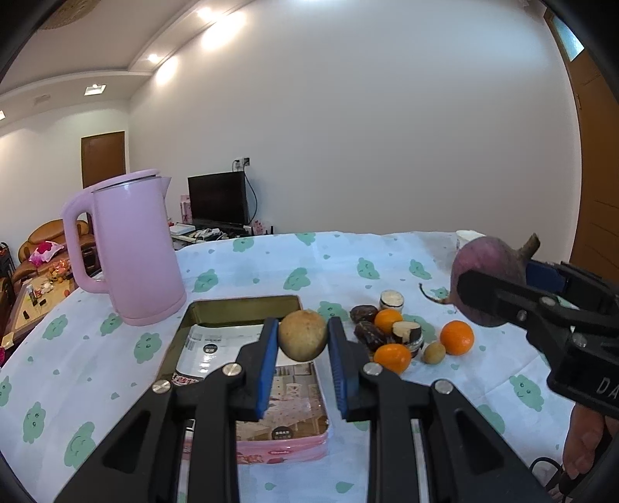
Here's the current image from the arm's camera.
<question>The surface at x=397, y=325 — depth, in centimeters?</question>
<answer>about 25.8cm</answer>
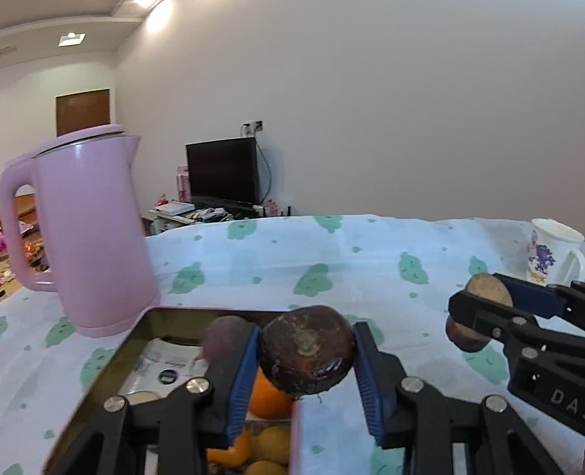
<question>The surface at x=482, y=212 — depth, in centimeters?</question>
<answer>about 113.1cm</answer>
